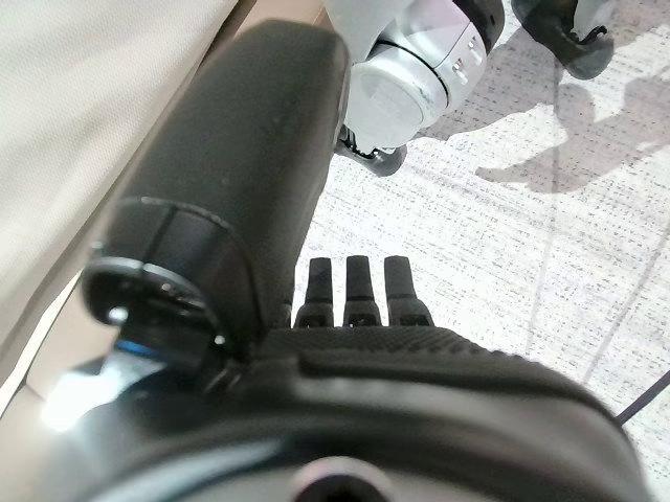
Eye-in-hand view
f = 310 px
the depth at the surface at 162,47?

35.6 centimetres

Is it more than 30 centimetres from the camera to the surface at 501,264?

Yes

depth from camera for the surface at 465,302

51.2 centimetres

What distance is the surface at 146,98 from the camera at?

37.0 centimetres

